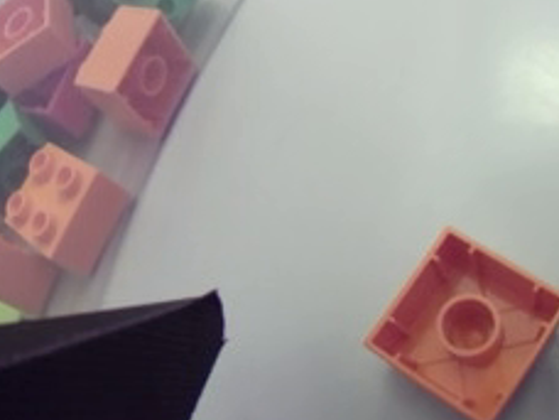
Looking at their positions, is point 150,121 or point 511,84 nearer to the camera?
point 511,84

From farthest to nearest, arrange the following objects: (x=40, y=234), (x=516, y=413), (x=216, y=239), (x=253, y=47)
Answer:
(x=253, y=47) → (x=216, y=239) → (x=40, y=234) → (x=516, y=413)

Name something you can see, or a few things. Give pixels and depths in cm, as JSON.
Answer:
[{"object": "orange brick", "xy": [469, 327], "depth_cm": 10.6}]

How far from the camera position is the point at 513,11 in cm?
15.4

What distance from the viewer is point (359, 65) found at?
16.8 centimetres

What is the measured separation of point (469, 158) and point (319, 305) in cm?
5.6

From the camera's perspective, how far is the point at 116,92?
0.16 m

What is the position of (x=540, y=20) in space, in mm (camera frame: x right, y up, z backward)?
(78, 58, -149)

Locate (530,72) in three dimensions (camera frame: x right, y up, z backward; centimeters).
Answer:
(7.1, 3.9, -14.4)

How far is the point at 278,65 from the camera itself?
0.595ft

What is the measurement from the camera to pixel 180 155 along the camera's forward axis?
0.596ft

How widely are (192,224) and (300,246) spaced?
0.04 metres

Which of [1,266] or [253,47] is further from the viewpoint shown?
[253,47]

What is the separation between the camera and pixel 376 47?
0.17 m

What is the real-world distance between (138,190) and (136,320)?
106 mm

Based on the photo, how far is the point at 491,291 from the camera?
4.33 inches

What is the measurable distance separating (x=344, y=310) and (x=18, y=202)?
0.290 feet

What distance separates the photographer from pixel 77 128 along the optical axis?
0.15 meters
